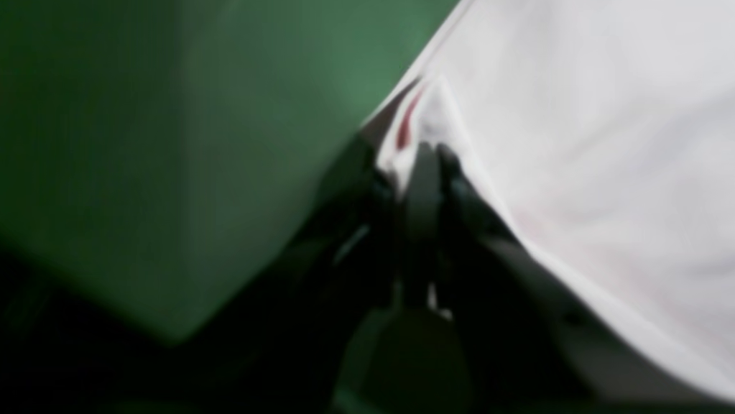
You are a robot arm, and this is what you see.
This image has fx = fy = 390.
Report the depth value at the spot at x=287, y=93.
approx. 0.188 m
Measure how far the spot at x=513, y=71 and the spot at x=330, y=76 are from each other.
approx. 0.094 m
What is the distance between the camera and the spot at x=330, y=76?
approx. 0.190 m
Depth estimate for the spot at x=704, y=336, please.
approx. 0.202 m
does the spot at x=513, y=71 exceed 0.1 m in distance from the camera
yes
